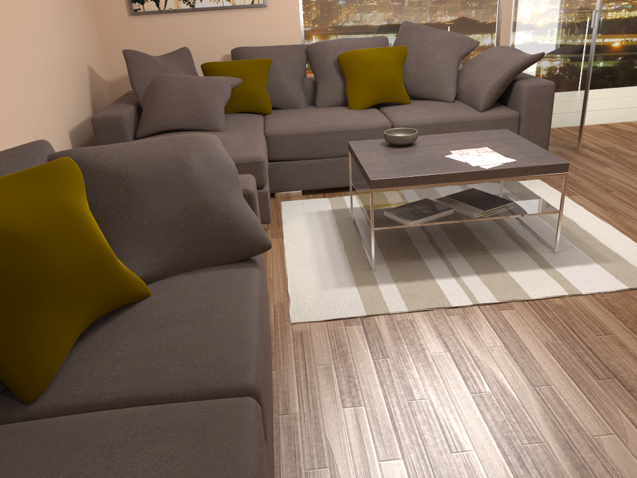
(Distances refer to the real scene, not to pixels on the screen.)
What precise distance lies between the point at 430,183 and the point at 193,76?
2332mm

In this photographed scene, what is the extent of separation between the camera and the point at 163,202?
6.72ft

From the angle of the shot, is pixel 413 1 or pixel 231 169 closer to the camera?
pixel 231 169

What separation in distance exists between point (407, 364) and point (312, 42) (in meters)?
3.91

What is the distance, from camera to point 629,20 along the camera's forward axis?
8.73 metres

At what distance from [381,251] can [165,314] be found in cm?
187

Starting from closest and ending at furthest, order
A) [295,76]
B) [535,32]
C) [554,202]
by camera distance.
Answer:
[554,202] → [295,76] → [535,32]

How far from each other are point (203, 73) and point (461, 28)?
2.59 metres

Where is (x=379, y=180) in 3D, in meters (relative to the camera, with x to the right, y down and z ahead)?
(0.33, -0.31, 2.98)

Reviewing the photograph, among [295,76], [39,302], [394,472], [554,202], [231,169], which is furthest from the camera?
[295,76]

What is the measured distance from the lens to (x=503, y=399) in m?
2.17

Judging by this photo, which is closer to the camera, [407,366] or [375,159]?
[407,366]

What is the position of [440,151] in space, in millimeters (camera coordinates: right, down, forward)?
(748, -537, 3391)

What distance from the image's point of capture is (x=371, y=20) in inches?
211

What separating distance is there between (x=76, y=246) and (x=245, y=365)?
607mm

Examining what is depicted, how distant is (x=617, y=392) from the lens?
7.10ft

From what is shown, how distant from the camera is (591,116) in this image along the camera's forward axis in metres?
6.38

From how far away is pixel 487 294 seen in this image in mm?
2875

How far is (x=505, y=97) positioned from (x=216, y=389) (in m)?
3.97

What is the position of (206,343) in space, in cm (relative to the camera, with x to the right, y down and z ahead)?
(-34, 31, 165)

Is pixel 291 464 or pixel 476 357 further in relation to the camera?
pixel 476 357

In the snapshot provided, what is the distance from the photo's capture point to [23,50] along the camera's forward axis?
3.54 m

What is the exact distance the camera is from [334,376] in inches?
92.7
